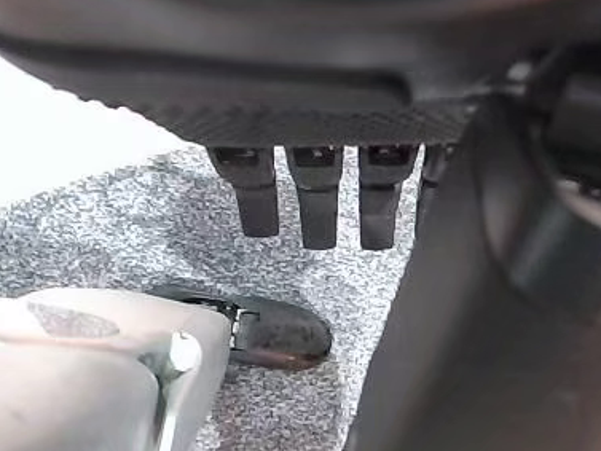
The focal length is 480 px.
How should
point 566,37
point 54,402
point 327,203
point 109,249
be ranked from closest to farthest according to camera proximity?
point 566,37 → point 54,402 → point 327,203 → point 109,249

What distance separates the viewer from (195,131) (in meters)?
0.087

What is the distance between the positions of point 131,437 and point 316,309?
346mm

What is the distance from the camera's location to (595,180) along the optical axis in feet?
0.166

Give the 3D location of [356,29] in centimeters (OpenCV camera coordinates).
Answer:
(0.6, -2.0, 5.2)

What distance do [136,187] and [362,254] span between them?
0.232m

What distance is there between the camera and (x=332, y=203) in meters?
0.188

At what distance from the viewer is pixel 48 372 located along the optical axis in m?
0.136

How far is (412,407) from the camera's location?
62mm

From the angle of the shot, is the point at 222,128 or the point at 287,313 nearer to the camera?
the point at 222,128

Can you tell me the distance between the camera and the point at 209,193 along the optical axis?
1.595 feet

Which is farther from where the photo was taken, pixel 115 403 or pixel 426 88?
pixel 115 403

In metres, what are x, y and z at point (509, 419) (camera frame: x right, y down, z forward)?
(0.026, 0.024, 0.057)

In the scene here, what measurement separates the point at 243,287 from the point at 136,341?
0.973 feet

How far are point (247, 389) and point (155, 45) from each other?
1.496 ft

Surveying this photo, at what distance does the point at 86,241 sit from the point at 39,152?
0.092 meters

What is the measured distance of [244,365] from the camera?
0.456m

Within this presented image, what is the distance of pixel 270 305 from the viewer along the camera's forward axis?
470mm

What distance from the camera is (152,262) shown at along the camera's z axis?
1.537ft

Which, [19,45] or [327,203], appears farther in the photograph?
[327,203]

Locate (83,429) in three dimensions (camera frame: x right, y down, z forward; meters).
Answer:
(-0.057, 0.054, 0.127)

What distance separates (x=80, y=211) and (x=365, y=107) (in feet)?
1.482

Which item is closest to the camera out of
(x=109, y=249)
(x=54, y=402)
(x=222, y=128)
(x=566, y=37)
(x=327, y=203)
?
(x=566, y=37)
